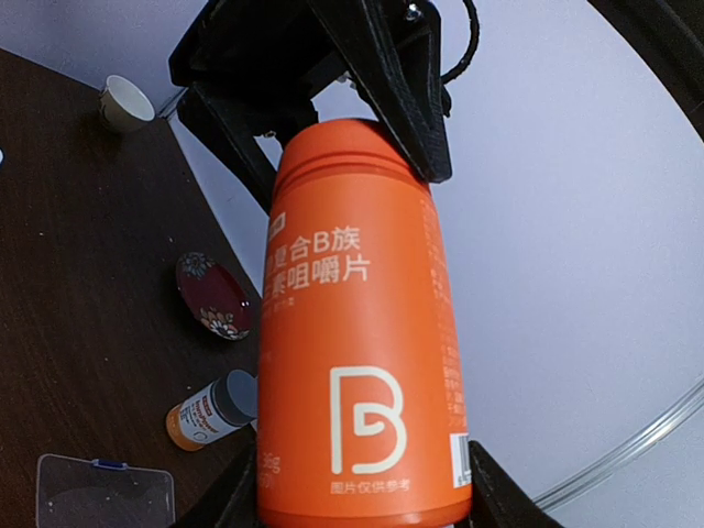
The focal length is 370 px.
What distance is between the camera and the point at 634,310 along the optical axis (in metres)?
0.568

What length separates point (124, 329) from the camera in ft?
1.187

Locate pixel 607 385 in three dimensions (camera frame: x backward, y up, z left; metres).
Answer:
(-0.575, -0.237, -0.478)

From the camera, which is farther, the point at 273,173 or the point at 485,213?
the point at 485,213

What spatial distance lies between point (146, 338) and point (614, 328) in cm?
75.4

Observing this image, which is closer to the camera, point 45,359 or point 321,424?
point 321,424

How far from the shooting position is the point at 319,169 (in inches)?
3.84

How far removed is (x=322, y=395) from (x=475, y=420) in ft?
2.185

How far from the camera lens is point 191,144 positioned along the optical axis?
2.533 ft

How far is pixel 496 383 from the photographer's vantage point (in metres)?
0.627

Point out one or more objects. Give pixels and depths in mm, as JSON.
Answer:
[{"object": "bottle", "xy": [358, 341], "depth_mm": 74}, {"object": "red dish", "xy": [215, 295], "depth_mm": 555}]

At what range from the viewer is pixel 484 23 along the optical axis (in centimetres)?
63.8

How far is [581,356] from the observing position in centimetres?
59.2

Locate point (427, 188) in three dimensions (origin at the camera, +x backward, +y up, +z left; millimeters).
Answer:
(-108, 22, -21)

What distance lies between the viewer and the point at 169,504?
27.2cm

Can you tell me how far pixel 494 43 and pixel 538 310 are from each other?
1.750 ft

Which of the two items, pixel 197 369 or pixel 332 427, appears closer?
pixel 332 427

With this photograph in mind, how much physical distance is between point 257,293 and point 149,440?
1.381ft
